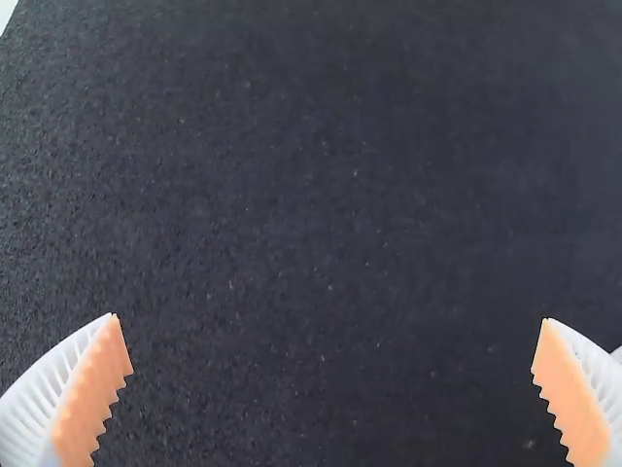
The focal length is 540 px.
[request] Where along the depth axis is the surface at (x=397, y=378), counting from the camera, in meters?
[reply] Somewhere near 0.209 m.
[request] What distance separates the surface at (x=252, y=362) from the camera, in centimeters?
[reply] About 20.4 cm from the camera.
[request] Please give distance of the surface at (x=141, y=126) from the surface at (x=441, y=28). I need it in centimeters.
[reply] About 19.1 cm.
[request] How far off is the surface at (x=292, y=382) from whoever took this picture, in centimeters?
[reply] That's 20.3 cm.
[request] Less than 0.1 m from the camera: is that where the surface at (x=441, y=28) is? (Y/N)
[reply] N
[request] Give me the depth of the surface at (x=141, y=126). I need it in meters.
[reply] About 0.247 m from the camera.
